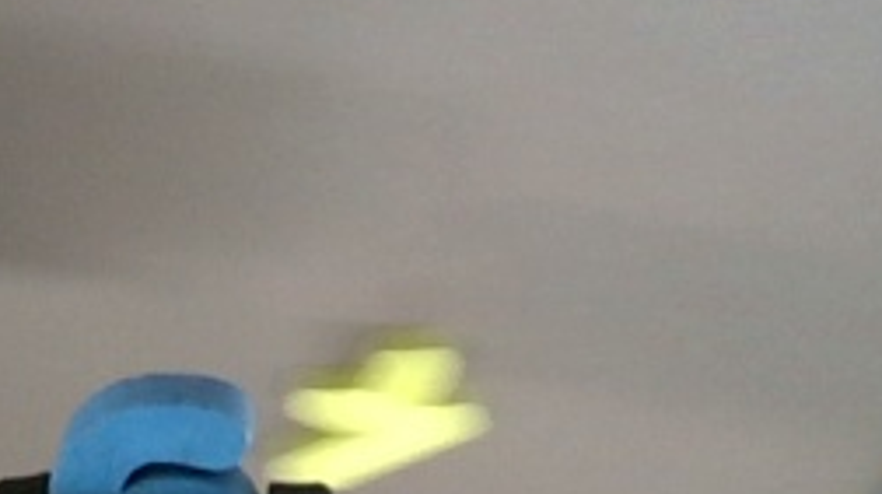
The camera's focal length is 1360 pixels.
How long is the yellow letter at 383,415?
3.9cm.
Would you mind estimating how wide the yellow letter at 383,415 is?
2.2cm.
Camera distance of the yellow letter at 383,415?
25.1cm.
